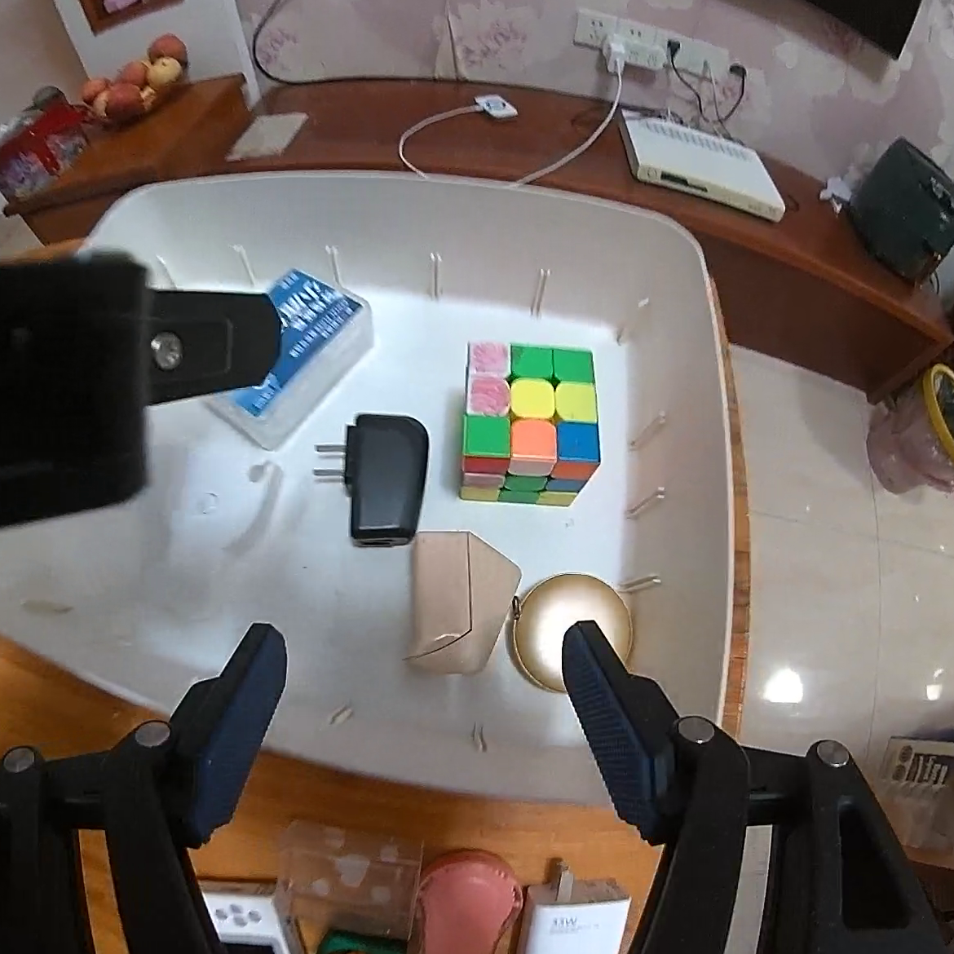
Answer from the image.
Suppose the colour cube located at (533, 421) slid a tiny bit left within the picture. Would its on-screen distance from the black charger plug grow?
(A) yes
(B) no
B
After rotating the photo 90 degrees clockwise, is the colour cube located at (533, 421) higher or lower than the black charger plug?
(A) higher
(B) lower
B
